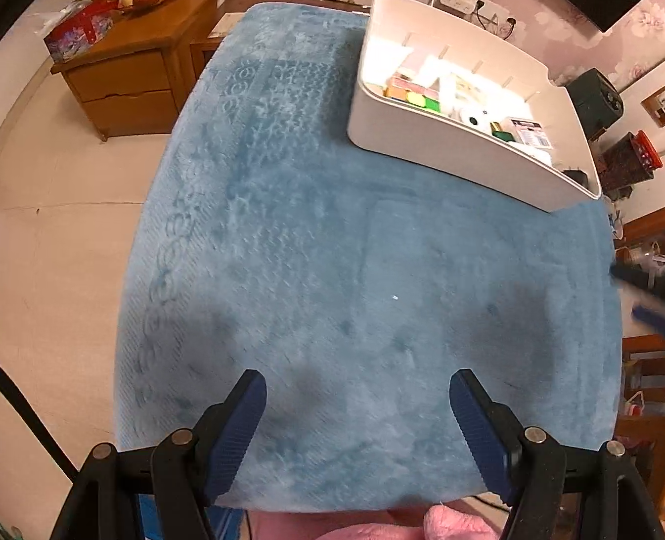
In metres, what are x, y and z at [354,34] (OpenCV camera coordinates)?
(0.023, -0.349, 0.348)

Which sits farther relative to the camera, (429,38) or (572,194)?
(429,38)

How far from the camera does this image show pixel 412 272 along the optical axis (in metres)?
0.27

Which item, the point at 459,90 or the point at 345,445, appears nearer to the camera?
the point at 345,445

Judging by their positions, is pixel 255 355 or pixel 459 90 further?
pixel 459 90

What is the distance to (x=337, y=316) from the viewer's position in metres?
0.25

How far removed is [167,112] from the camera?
848 mm

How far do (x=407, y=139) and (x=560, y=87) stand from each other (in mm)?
326

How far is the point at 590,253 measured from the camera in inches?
13.15

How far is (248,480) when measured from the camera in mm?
200

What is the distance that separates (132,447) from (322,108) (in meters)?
0.38

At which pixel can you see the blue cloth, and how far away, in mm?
[354,270], 262 mm

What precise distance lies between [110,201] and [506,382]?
122.9 cm

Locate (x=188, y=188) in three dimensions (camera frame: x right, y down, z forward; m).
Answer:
(-0.134, -0.077, 0.253)

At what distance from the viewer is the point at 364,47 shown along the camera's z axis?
0.758 feet

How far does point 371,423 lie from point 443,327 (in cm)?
10.9

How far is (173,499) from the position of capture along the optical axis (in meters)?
0.05

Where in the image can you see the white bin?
(432, 147)

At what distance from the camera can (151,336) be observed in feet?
0.71
